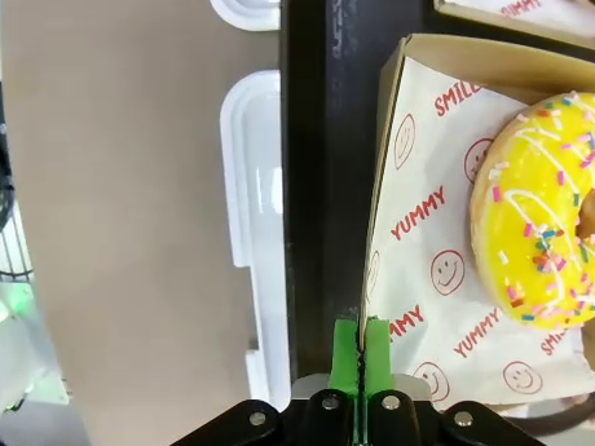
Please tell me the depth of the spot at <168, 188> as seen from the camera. 0.453 metres
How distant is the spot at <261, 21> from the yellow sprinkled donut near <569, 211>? 0.319 metres
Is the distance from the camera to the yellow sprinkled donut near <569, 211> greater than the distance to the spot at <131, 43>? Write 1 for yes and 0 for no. 0
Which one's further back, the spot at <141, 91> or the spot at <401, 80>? the spot at <141, 91>
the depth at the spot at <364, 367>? 0.128 metres
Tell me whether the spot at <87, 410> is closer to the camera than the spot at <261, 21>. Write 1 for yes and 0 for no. 0
